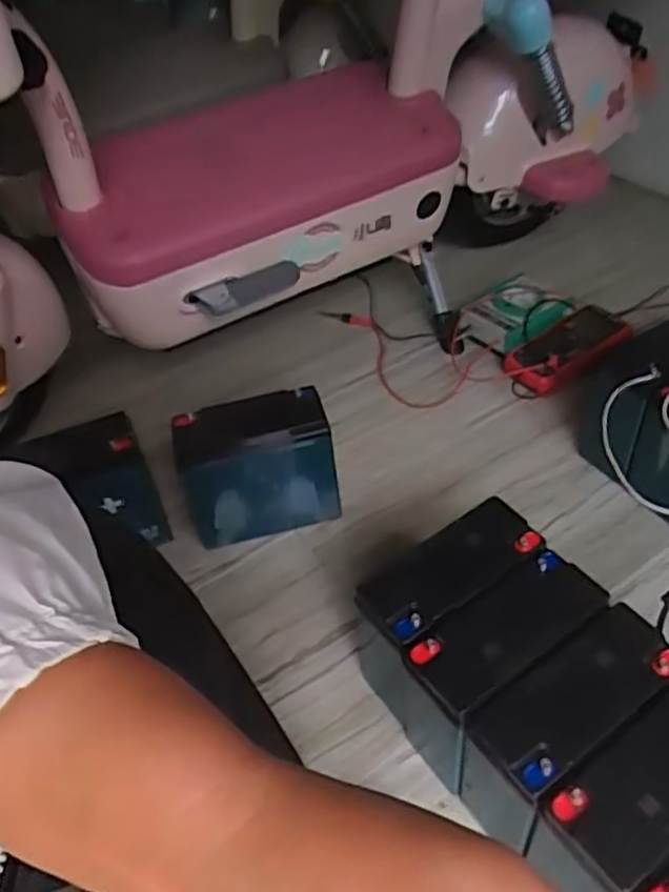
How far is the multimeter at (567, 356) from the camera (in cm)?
109.3
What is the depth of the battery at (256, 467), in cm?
89.1
